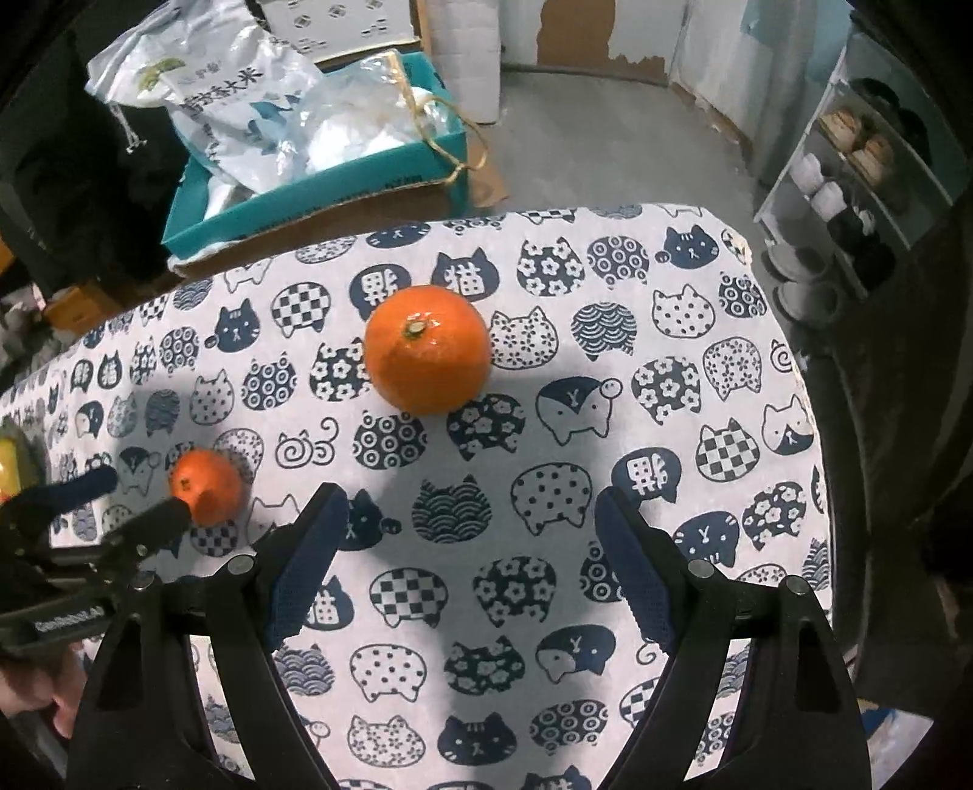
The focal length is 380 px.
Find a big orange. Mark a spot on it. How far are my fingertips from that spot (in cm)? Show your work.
Where the fingertips would meet: pixel (473, 496), depth ≈ 12.9 cm
Big orange: pixel (427, 341), depth ≈ 15.9 cm
Forward = object depth − fingertip depth = 15.9 − 12.9 = 3.0 cm
Right of the fingertips ≈ -2.0 cm
Down from the fingertips ≈ -5.9 cm
Straight-line distance = √(forward² + right² + down²) = √(3.0² + (-2.0)² + (-5.9)²) = 6.9 cm
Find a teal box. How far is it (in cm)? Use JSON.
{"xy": [413, 163], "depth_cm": 31.4}
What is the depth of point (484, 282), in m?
0.213
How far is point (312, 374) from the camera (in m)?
0.211
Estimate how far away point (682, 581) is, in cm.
6.7
